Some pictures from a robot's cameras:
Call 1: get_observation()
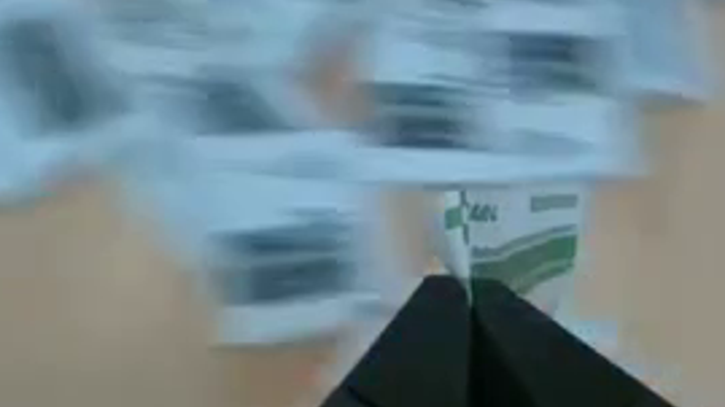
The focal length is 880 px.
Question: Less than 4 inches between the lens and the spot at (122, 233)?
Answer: no

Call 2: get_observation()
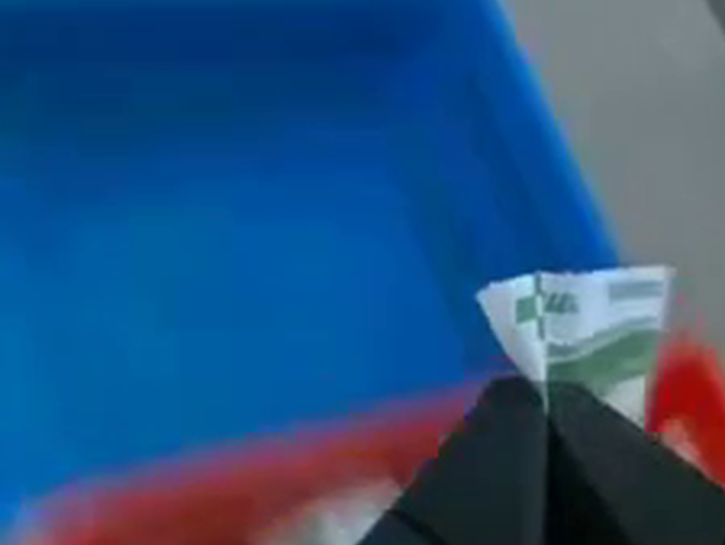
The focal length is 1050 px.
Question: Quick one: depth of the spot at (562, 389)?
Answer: 4.1 inches

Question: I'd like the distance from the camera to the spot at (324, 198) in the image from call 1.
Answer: 10.0 inches

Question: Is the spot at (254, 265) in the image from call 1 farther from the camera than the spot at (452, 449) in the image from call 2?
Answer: yes

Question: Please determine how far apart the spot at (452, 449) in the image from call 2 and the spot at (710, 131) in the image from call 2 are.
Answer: 71.8 inches

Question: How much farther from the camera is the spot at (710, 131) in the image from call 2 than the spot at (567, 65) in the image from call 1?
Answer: 59.3 inches

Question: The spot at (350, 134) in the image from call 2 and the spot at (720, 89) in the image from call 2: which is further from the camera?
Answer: the spot at (720, 89) in the image from call 2

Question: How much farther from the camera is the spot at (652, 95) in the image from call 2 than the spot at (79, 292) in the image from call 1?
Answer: 61.0 inches

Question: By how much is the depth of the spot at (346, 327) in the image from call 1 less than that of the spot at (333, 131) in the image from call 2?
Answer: 2.0 inches

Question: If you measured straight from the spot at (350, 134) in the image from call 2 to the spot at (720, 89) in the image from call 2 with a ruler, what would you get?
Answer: 67.5 inches

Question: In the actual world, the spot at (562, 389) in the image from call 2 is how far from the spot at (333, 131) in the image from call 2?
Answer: 8.0 inches

